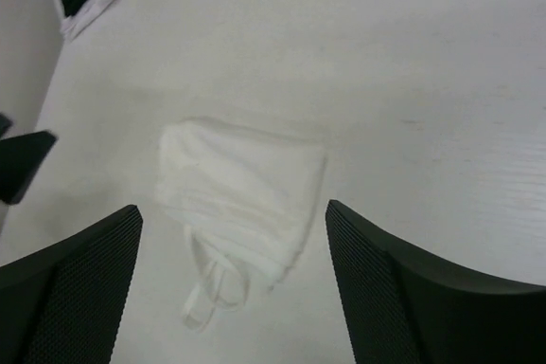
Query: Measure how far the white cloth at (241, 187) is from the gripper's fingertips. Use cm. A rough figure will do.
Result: around 19 cm
